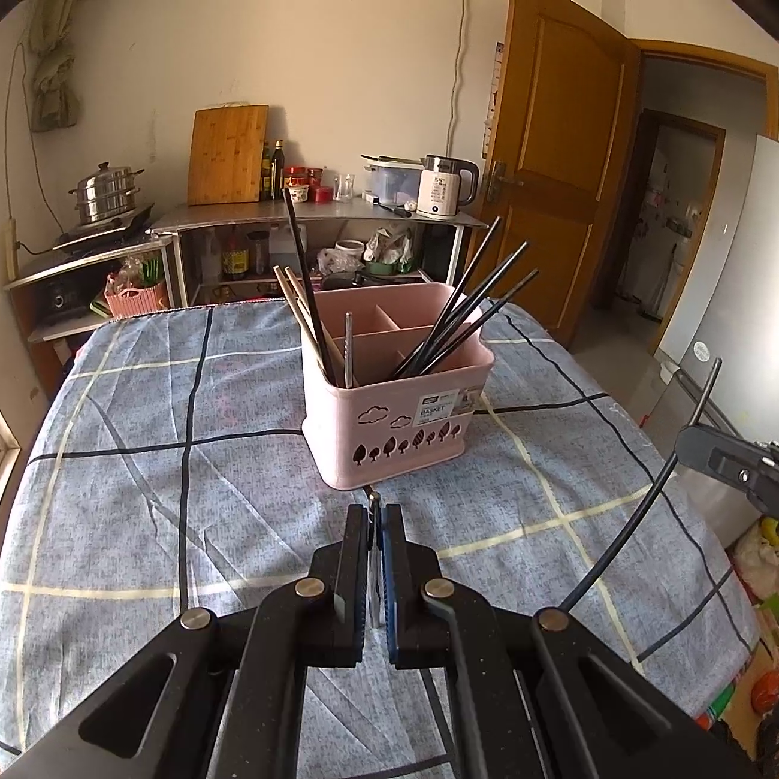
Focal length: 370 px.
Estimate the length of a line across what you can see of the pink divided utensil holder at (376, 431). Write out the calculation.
Physical size ≈ 17.2 cm
Opposite edges: (392, 284), (401, 473)
Size in the image = sqrt((401 - 392)^2 + (473 - 284)^2) = 189 px
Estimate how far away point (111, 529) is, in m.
0.25
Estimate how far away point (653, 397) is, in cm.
185.1
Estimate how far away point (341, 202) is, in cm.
129.1
